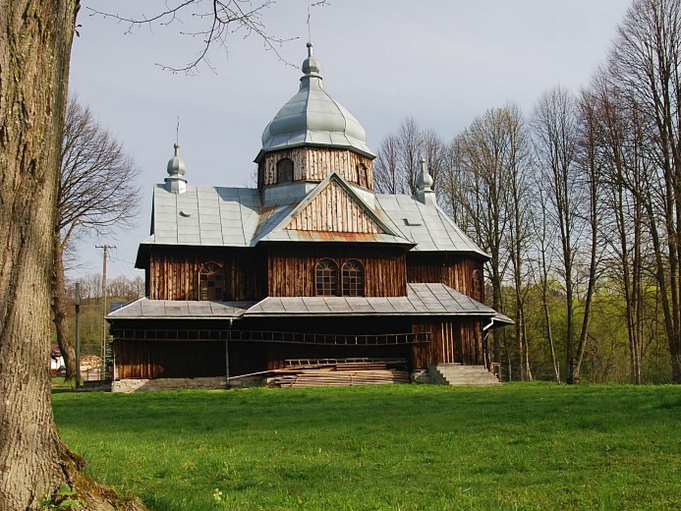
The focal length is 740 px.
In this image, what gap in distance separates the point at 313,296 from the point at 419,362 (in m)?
4.69

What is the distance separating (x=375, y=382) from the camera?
88.1 feet

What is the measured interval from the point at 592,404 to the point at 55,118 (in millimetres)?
11295

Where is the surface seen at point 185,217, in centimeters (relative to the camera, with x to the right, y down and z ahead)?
(-619, -151, 2954)

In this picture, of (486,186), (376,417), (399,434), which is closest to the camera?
(399,434)

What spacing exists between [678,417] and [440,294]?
729 inches

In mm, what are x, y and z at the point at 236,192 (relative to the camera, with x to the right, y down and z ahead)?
(-4524, -2754, 32206)

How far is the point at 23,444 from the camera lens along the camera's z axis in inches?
183

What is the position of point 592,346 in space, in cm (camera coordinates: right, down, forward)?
(1384, 500, 4086)

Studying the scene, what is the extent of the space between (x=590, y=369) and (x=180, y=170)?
79.9 feet

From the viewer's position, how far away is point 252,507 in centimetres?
601

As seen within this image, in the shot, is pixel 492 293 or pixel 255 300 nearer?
pixel 255 300

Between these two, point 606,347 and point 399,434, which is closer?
point 399,434

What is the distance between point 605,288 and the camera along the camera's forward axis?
3590cm

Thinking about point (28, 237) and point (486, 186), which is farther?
point (486, 186)

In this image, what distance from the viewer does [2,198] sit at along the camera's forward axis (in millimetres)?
4608

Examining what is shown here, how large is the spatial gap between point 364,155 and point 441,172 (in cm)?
1158

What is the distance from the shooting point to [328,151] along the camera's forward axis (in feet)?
104

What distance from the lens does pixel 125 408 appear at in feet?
54.7

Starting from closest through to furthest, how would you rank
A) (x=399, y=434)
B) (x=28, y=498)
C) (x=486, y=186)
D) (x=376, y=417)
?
(x=28, y=498) → (x=399, y=434) → (x=376, y=417) → (x=486, y=186)

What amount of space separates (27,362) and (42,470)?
702 mm

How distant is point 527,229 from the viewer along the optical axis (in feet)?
130

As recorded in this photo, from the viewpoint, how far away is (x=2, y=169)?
4621mm
